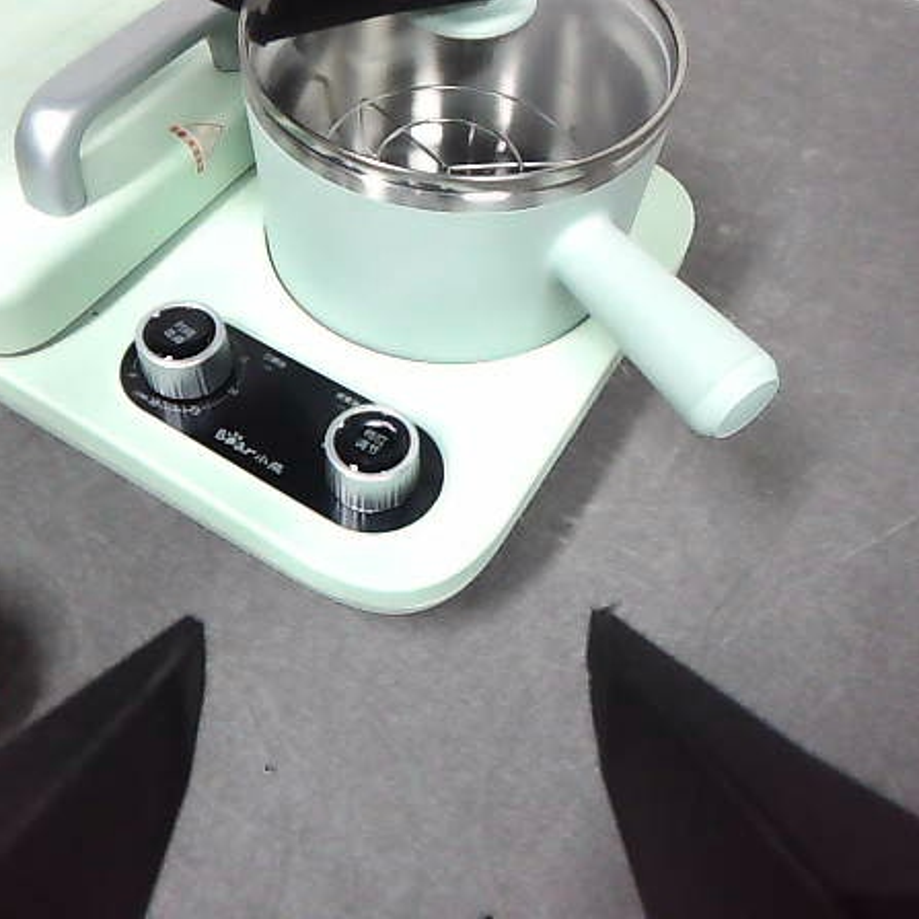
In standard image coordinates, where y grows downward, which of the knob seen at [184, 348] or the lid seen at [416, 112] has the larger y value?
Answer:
the knob
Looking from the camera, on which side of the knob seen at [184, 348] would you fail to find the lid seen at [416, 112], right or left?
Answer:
left
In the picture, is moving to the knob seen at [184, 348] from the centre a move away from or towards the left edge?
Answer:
towards
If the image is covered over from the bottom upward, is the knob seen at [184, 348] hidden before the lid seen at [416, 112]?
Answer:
yes
